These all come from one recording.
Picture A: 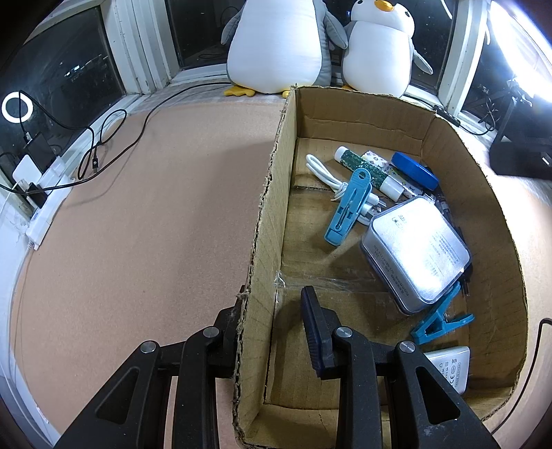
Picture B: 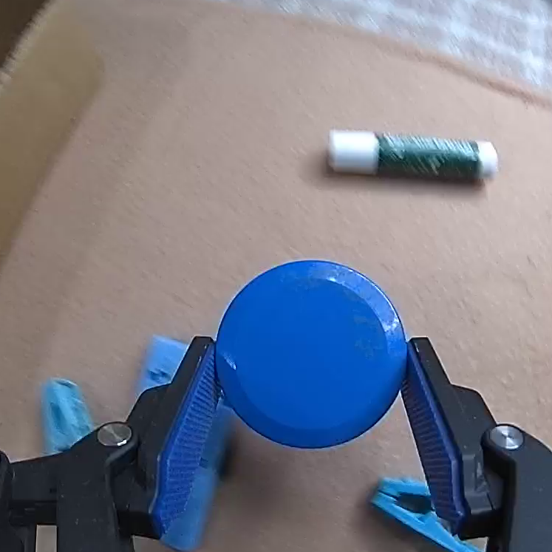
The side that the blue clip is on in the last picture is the left.
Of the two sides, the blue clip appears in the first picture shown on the right.
